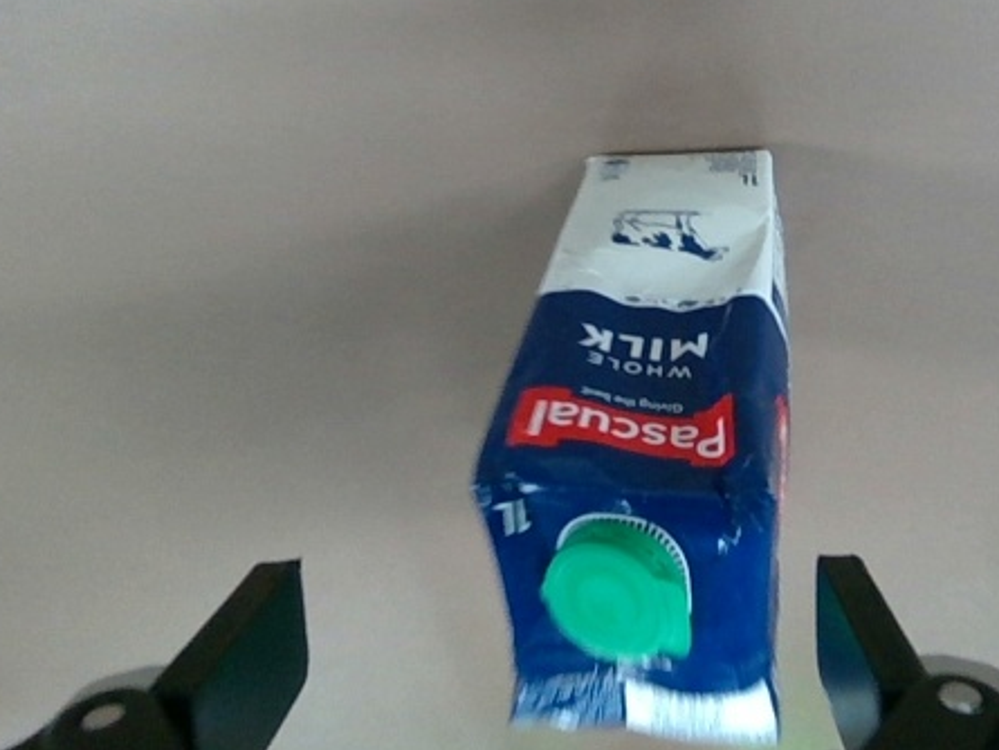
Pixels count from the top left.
Question: teleop here, will the green cap near [616, 582] fit between the pads at 0.53 in open? (yes/no)
Answer: no

Question: What's the depth of the green cap near [616, 582] in this frame?
Answer: 7.2 in

